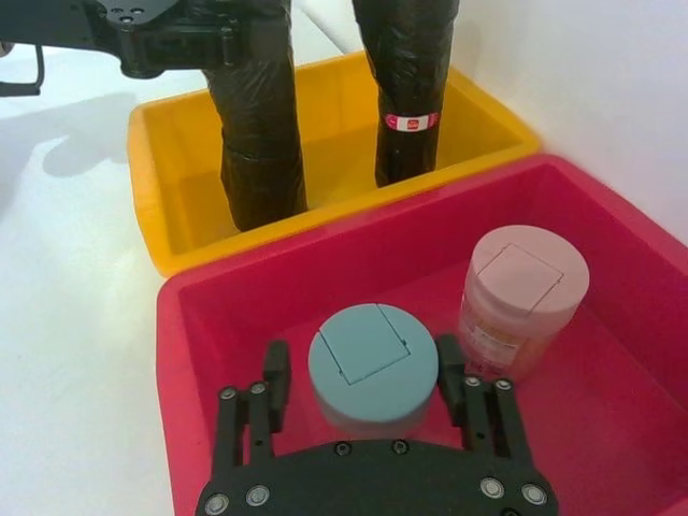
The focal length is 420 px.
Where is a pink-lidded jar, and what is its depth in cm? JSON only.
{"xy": [524, 285], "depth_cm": 17.9}
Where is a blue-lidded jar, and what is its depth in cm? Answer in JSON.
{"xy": [370, 349], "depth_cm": 16.2}
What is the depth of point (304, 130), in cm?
38.3
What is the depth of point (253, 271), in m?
0.216
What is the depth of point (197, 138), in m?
0.347
